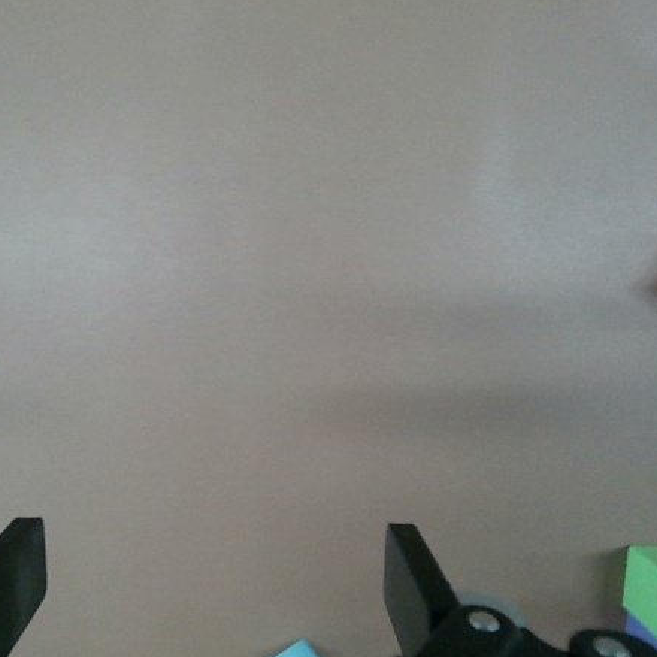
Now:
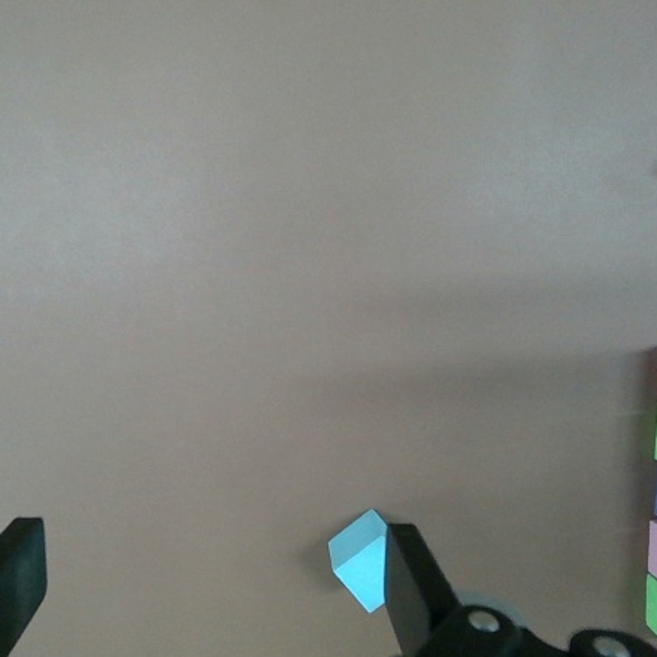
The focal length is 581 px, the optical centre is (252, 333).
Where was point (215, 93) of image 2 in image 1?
[152, 171]
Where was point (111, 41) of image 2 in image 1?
[41, 107]
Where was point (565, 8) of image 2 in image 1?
[541, 106]
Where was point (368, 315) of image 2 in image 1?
[308, 426]
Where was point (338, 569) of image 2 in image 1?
out of view
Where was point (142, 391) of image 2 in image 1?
[53, 492]
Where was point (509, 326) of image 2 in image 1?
[466, 448]
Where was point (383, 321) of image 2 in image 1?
[324, 433]
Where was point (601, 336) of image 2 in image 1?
[567, 466]
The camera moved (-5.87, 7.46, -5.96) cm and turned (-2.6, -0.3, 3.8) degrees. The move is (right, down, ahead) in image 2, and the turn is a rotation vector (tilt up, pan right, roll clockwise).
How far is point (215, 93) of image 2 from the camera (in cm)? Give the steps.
In image 1: (152, 171)
Lens distortion: small
Without the rotation = (152, 171) rotated by (2.6, 0.3, -3.8) degrees = (142, 149)
Parallax in x = 142 - 215 = -73 px
Pixels from centre = 142 - 252 = -110 px
Depth = (focal length * move right - pixels from centre * move ahead) / parallax = (581 * (-5.87) - (-110) * (-5.96)) / (-73) = (-3410.47 - 655.6) / (-73) = -4066.07 / (-73) = 55.7 cm
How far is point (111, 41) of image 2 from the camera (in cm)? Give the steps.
In image 1: (41, 107)
Lens distortion: small
Without the rotation = (41, 107) rotated by (2.6, 0.3, -3.8) degrees = (25, 91)
Parallax in x = 25 - 111 = -86 px
Pixels from centre = 25 - 252 = -227 px
Depth = (focal length * move right - pixels from centre * move ahead) / parallax = (581 * (-5.87) - (-227) * (-5.96)) / (-86) = (-3410.47 - 1352.92) / (-86) = -4763.39 / (-86) = 55.4 cm
